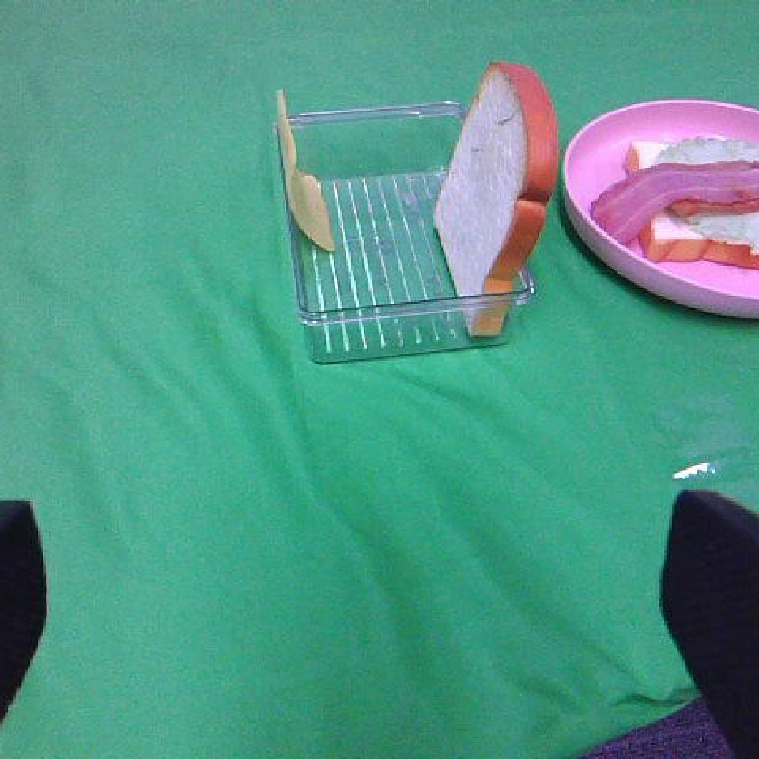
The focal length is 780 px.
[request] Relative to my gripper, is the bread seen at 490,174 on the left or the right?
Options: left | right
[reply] right
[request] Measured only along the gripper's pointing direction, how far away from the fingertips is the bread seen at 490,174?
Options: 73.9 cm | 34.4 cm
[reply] 34.4 cm
